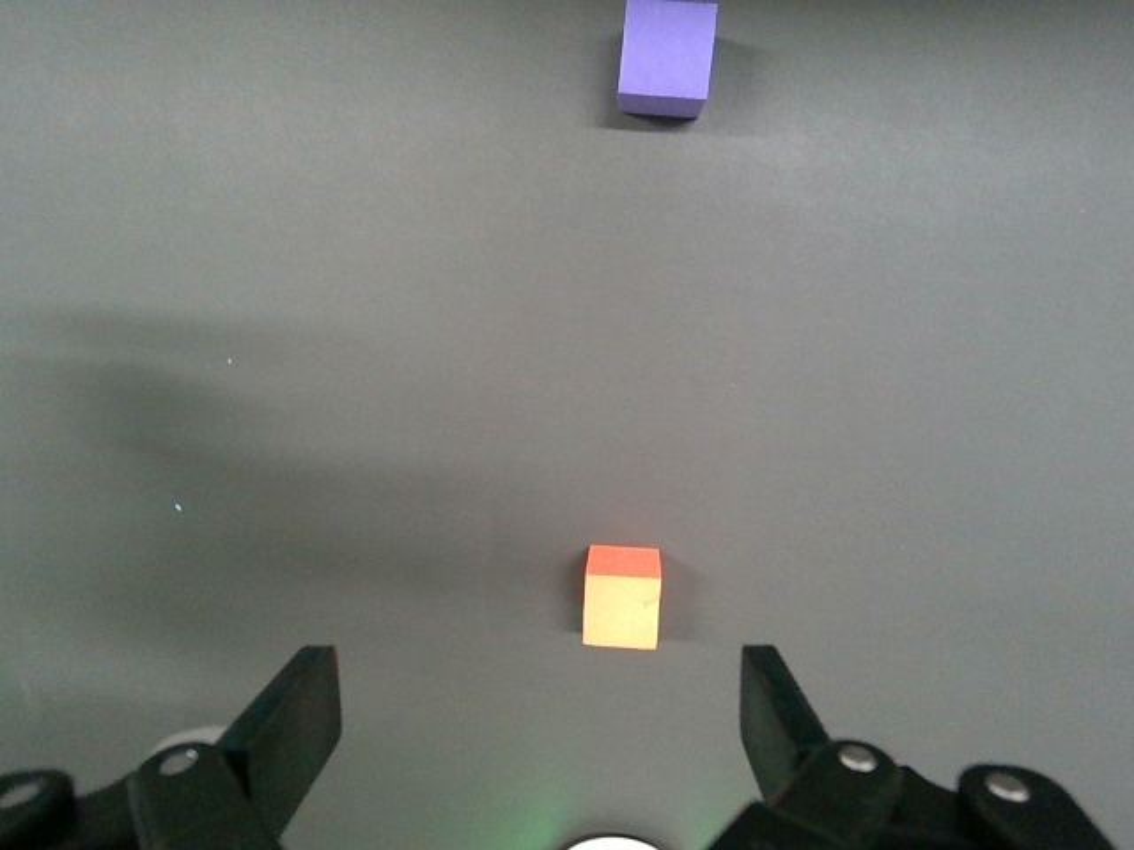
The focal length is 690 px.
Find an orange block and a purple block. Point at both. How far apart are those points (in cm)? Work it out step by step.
Orange block: at (622, 597), depth ≈ 56.4 cm
Purple block: at (668, 55), depth ≈ 45.9 cm
Gap in the image plane ≈ 39.1 cm
Depth gap = 56.4 - 45.9 = 10.5 cm
Straight-line distance = √(gap in the image plane² + depth gap²) = √(39.1² + 10.5²) = 40.5 cm
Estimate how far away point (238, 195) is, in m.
0.563
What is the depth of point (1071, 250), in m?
0.520
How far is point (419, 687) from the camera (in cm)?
65.4
